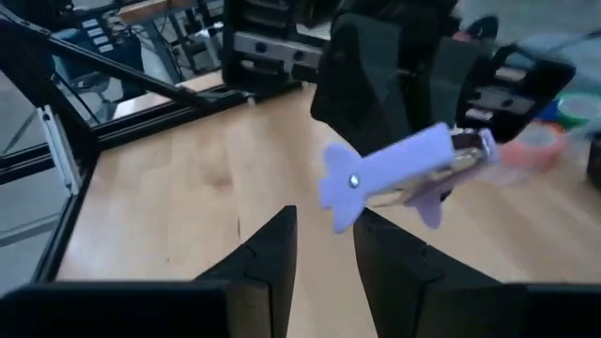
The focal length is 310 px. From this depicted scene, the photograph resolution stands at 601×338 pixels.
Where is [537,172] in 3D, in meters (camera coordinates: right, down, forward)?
(0.264, 0.005, 0.336)

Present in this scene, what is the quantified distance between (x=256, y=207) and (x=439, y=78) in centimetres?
28.8

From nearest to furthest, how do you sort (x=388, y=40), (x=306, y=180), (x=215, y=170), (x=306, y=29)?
(x=388, y=40), (x=306, y=29), (x=306, y=180), (x=215, y=170)

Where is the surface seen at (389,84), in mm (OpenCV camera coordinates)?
(41, -38, 139)

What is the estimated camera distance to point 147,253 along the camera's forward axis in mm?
367

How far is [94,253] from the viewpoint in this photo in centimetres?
38.3

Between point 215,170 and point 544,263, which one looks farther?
point 215,170

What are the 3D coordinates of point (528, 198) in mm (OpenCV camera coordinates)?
(238, 32, 316)

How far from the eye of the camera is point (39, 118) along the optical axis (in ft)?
1.597

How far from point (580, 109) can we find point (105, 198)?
0.641m

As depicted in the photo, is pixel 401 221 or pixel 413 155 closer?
pixel 413 155

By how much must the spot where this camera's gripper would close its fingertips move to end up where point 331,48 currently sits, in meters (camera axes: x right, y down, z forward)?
(0.005, -0.078, 0.043)

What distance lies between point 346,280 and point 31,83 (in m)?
0.539

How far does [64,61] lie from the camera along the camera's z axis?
511 millimetres

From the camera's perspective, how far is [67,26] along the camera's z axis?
1.484m

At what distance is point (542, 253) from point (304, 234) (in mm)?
223

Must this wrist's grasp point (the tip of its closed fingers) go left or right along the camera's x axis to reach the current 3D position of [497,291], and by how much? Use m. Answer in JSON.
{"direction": "right", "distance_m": 0.016}

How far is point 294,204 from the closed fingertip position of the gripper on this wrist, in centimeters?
26.8

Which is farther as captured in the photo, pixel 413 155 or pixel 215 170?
pixel 215 170

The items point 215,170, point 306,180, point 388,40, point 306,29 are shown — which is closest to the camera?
point 388,40

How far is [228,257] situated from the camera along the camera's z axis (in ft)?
0.225

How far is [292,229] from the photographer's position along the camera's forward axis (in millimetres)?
87

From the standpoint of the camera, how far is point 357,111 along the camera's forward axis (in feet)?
0.506

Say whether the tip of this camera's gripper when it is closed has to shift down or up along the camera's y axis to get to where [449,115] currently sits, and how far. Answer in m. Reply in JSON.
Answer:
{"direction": "up", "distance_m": 0.040}

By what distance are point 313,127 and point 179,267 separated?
0.273 m

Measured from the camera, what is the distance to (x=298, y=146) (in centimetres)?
45.4

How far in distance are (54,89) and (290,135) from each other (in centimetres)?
38.4
